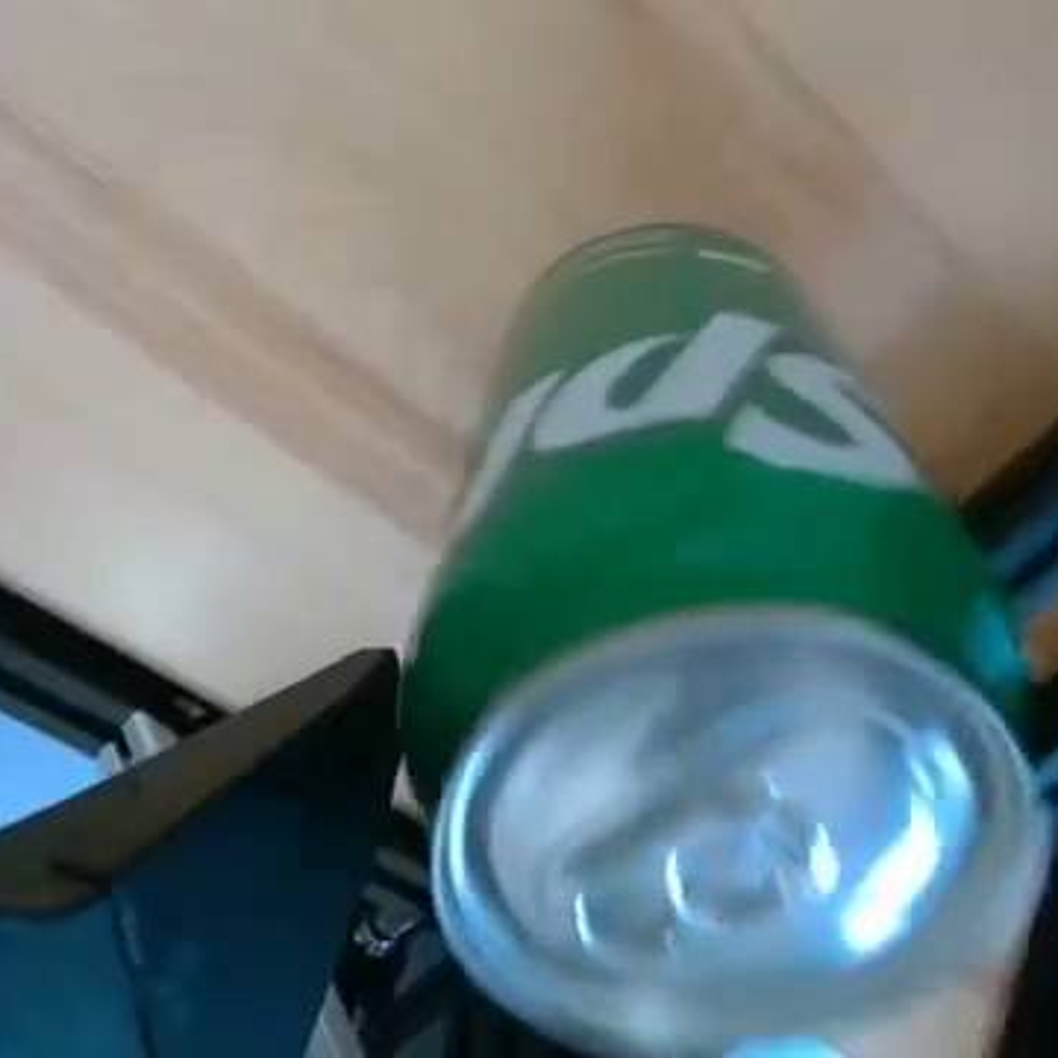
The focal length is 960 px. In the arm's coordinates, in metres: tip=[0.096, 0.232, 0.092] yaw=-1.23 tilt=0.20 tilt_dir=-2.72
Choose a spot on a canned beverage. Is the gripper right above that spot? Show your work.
Canned beverage: pixel (712, 695)
Going straight down, the gripper lands at: (767, 691)
Gap right in the image ≈ -0.007 m
Gap up in the image ≈ 0.016 m
Image right, in the arm's axes = (cos(yaw), sin(yaw)) = (cos(-1.23), sin(-1.23)) = (0.334, -0.942)
Image up, in the arm's axes = (-sin(yaw), cos(yaw)) = (0.942, 0.334)
Move = gap right × image right + gap up × image up = -0.007 × (0.334, -0.942) + 0.016 × (0.942, 0.334) = (0.013, 0.012) m
Target = tip + move = (0.096, 0.232) + (0.013, 0.012) = (0.109, 0.244) m
Distance to move = √(0.013² + 0.012²) = 0.018 m
Lined up (within 0.02 m)? 0.018 < 0.02, so yes
